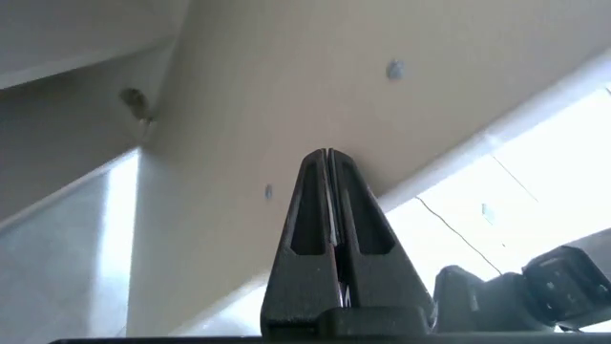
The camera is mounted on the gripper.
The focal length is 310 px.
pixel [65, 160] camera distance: 0.531 meters.
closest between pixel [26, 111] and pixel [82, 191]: Pixel [26, 111].
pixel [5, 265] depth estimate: 0.507 meters.
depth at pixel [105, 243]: 0.609 meters.
